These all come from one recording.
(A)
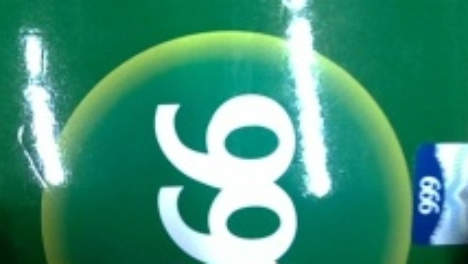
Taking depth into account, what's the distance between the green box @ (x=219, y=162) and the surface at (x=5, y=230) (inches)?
1.4 inches
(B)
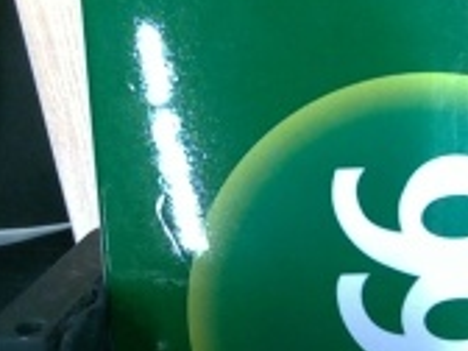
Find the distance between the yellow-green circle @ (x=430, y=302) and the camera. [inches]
2.6 inches
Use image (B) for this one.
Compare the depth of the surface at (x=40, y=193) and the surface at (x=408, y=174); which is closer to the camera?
the surface at (x=408, y=174)
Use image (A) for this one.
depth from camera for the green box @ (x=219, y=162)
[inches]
2.8 inches
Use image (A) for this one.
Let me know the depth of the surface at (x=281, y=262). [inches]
2.9 inches
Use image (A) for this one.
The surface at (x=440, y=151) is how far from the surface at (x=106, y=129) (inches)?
2.0 inches
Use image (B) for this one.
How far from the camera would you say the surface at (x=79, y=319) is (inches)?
2.9 inches
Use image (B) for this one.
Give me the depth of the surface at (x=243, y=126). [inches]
2.8 inches
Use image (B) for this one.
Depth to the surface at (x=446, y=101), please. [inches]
2.6 inches
